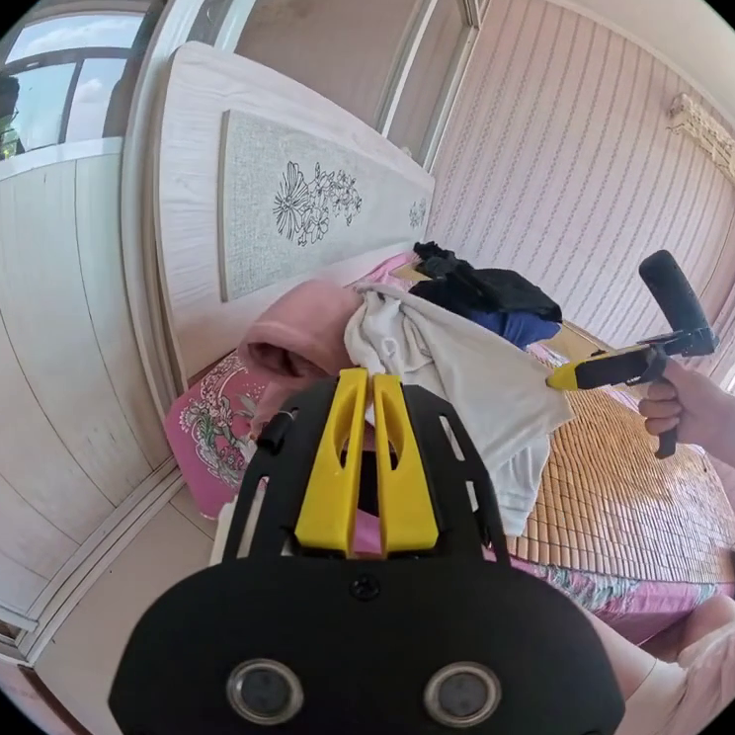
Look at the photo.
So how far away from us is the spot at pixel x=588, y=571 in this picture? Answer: About 13 in
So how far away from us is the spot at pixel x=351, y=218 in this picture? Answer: About 33 in
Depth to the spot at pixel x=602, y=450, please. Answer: About 24 in
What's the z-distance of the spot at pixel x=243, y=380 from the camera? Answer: About 19 in
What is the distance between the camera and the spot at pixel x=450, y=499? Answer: About 3 in
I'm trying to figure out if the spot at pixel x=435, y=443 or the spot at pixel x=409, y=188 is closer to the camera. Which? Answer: The spot at pixel x=435, y=443
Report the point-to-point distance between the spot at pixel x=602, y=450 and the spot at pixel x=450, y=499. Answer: About 35 in
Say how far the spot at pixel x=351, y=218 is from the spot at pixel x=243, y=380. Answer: About 25 in
